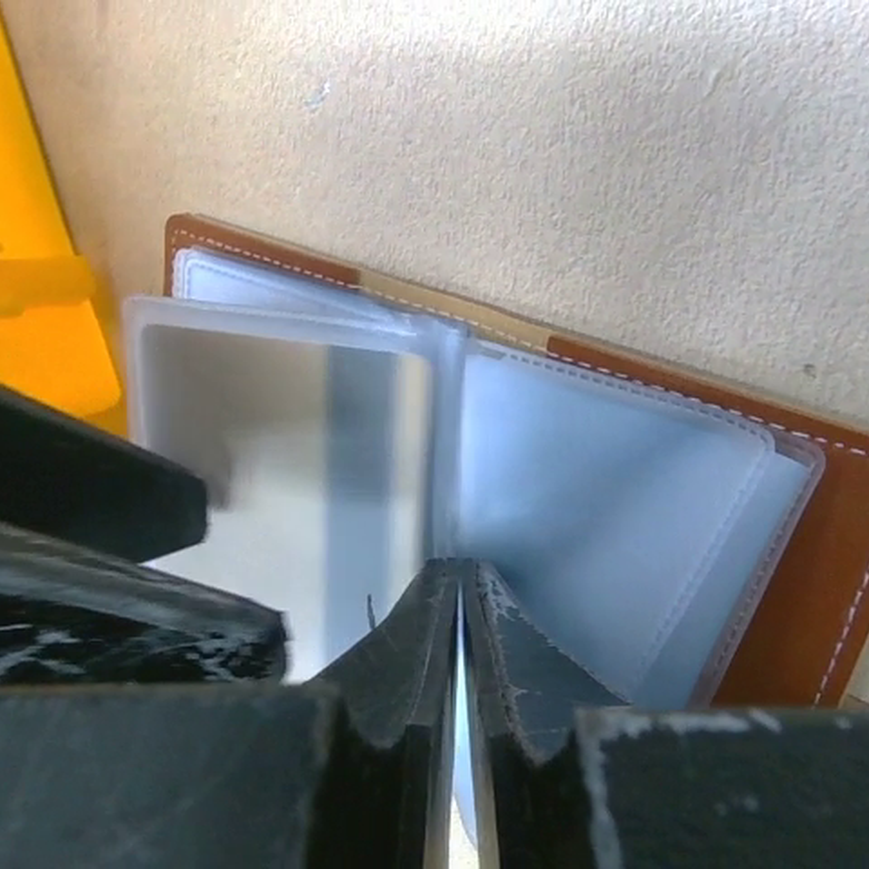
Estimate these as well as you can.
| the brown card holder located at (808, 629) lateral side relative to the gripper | Right |
